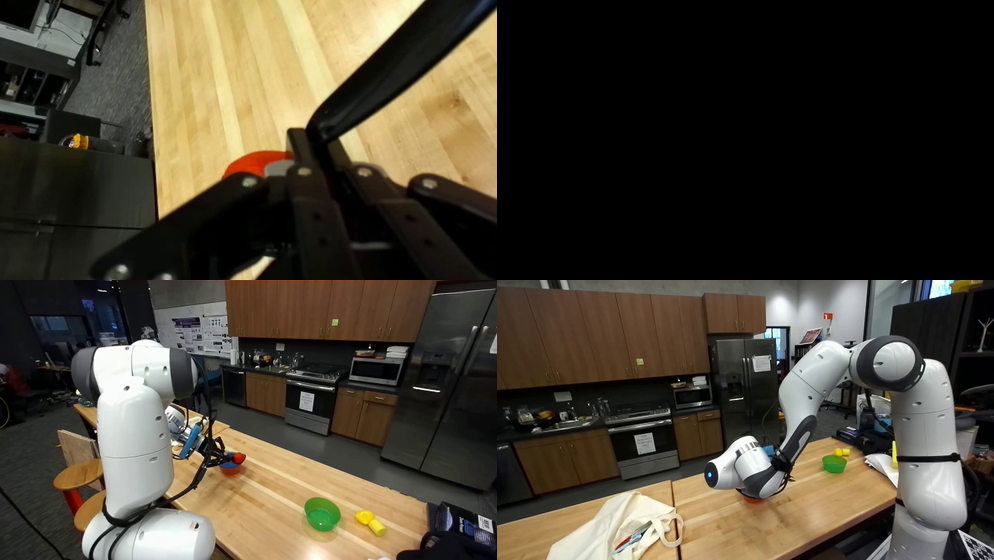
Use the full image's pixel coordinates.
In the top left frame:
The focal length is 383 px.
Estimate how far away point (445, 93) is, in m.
0.26
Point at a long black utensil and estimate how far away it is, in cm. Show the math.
Pixel: (433, 36)
Edge pixels: (417, 8), (456, 46)
Size in the image = √((456 - 417)² + (46 - 8)²) = 54 px
Actual size ≈ 1.4 cm
Distance = focal length · actual size / size in the image = 383 · 1.4 / 54 = 9.9 cm
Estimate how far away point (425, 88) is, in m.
0.27
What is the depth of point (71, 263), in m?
2.17
